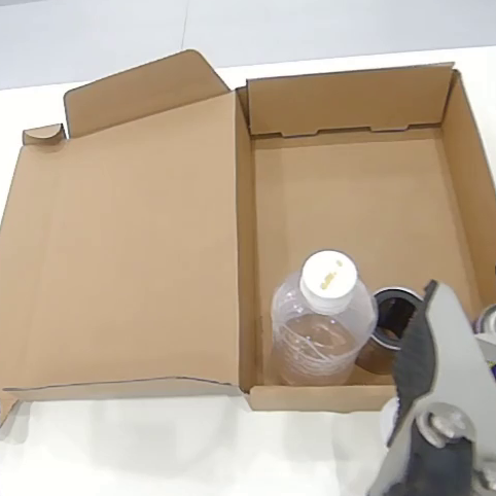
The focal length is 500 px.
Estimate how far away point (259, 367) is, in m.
0.43
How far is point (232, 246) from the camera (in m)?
0.42
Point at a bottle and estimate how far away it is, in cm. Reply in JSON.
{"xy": [325, 313], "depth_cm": 28.4}
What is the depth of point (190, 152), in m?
0.49
